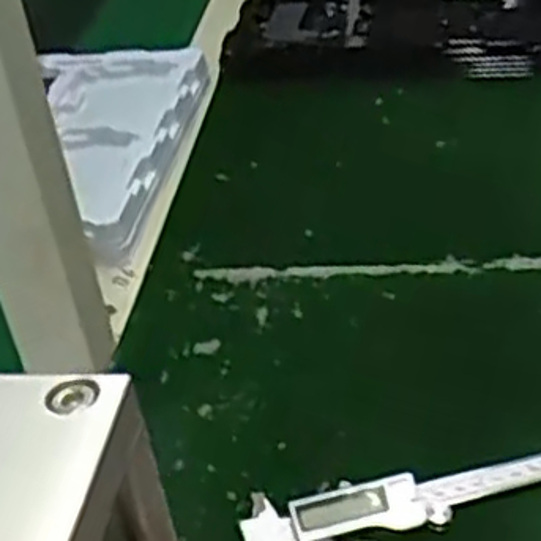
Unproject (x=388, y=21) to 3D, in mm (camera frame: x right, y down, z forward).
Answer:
(106, -223, 891)

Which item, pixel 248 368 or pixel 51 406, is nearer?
pixel 51 406

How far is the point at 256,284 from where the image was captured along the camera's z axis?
62.2 cm

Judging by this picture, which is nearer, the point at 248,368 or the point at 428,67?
the point at 248,368

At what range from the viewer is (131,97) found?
31.69 inches

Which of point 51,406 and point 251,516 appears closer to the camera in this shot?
point 51,406

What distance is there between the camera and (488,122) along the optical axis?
794 millimetres

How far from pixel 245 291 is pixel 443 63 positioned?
1.085 ft

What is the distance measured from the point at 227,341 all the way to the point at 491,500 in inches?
7.43

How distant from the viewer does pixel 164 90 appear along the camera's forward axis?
79.9 centimetres

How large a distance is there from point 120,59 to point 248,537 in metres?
0.512

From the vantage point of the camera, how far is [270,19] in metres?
0.906

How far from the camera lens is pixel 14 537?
16.0cm

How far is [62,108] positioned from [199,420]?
37.2 centimetres

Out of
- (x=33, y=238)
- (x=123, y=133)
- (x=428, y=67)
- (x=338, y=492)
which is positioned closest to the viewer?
(x=338, y=492)

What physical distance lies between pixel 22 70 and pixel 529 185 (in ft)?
1.553

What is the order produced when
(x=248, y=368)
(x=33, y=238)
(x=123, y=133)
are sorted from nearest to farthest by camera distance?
1. (x=33, y=238)
2. (x=248, y=368)
3. (x=123, y=133)

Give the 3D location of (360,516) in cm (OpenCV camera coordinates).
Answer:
(4.1, 11.4, 44.8)

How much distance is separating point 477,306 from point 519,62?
0.309 metres

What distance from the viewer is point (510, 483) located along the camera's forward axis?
0.465 metres

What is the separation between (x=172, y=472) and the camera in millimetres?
503

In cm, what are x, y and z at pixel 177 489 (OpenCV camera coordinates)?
(-4.6, 10.9, 49.1)

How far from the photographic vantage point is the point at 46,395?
0.618 feet
